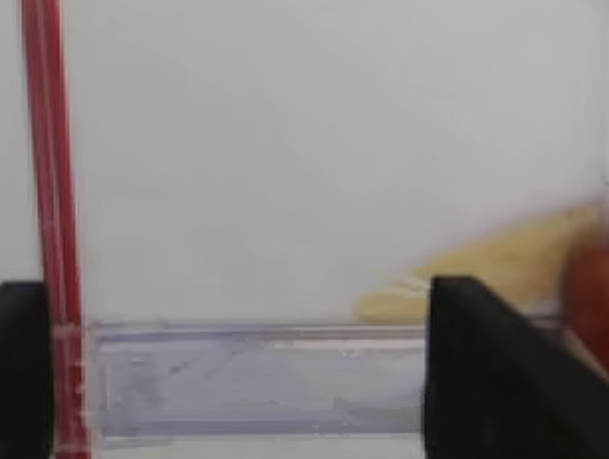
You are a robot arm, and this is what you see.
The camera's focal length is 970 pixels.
* **viewer distance to the spot at column 10, row 275:** 28.5 cm
* **range to the spot at column 433, row 116:** 27.7 cm
* **estimated depth of the spot at column 98, row 287:** 28.8 cm
